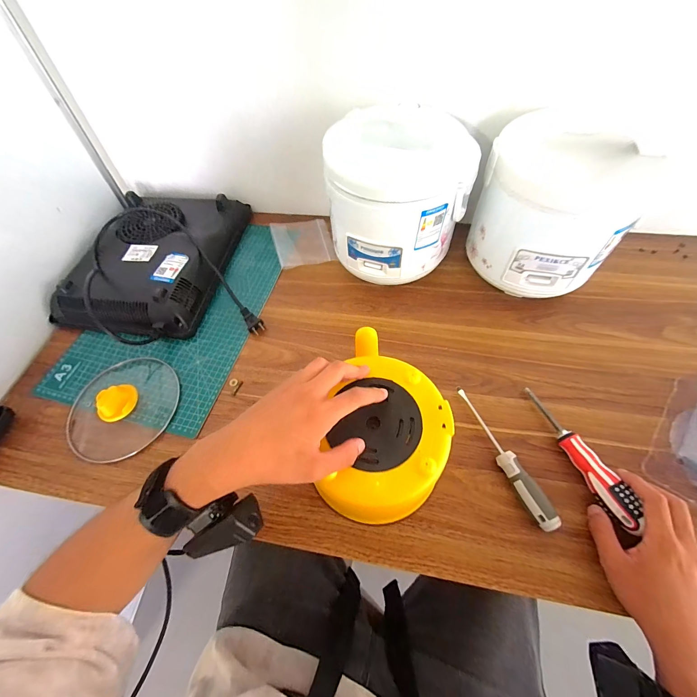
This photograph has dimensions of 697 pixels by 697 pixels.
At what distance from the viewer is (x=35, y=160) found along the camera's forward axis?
1.653 ft

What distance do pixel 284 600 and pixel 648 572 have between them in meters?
0.450

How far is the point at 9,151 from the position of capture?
463 mm

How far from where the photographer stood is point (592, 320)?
505mm

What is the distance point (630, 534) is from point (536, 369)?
212 millimetres

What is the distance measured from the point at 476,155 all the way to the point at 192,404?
529 millimetres

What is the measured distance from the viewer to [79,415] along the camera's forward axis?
47.7 centimetres

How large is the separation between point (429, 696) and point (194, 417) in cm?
47.6

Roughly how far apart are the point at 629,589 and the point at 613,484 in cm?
9.6

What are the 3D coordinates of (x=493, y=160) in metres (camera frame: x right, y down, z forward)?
(0.199, -0.259, 0.427)

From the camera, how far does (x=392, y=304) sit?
538 millimetres

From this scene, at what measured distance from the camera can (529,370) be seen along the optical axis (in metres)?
0.458

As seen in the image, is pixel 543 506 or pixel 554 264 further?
pixel 554 264

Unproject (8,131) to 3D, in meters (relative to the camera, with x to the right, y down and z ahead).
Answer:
(-0.497, -0.318, 0.454)

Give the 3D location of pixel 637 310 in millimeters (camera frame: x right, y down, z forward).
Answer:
(475, -62, 511)

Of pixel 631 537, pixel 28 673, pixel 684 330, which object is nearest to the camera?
pixel 28 673

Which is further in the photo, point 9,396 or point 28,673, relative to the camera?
point 9,396

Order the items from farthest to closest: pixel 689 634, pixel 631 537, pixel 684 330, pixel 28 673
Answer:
1. pixel 684 330
2. pixel 631 537
3. pixel 689 634
4. pixel 28 673

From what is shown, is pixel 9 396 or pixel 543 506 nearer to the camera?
pixel 543 506

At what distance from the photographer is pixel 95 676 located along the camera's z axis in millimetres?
239

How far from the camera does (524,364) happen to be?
464mm

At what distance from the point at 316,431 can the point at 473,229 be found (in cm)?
43.4

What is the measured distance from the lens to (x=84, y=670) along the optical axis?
23.6 centimetres
